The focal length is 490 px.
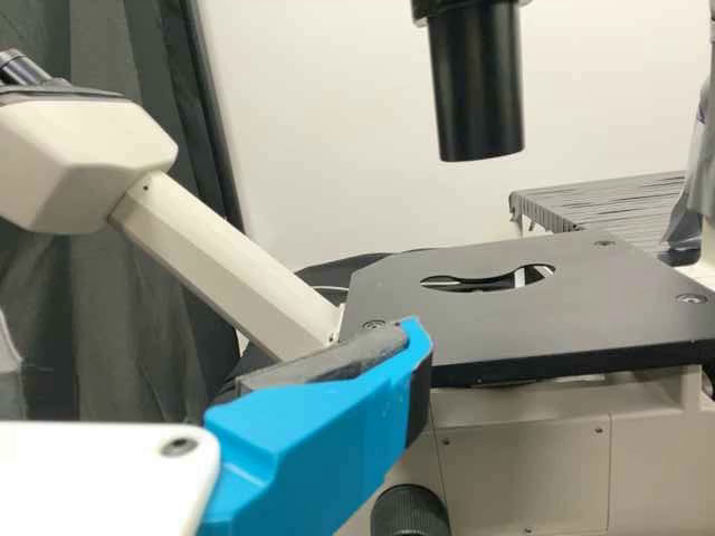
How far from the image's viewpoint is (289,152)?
1.05 meters

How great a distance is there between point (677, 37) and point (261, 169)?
836 millimetres

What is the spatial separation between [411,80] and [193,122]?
0.46 meters

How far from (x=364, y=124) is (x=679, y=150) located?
61.5cm

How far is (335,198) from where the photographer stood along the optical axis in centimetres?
106.8

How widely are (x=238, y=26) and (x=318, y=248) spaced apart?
48.3 cm

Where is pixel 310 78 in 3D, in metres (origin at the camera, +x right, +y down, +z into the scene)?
(-0.097, -0.389, 1.001)

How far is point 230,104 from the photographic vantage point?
1039mm

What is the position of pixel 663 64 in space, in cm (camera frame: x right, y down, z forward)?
(56.6, -38.0, 91.4)

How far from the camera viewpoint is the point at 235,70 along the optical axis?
101.8cm

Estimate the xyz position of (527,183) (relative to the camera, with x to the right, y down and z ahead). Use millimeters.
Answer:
(349, -174, 1004)

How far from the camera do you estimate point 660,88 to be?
36.51 inches

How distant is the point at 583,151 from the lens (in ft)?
3.20

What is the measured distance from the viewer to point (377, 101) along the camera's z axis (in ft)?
3.27

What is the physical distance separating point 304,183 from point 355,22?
333 mm

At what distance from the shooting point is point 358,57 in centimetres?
97.7

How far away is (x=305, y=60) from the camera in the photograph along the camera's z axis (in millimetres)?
992

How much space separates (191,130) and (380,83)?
1.324 ft
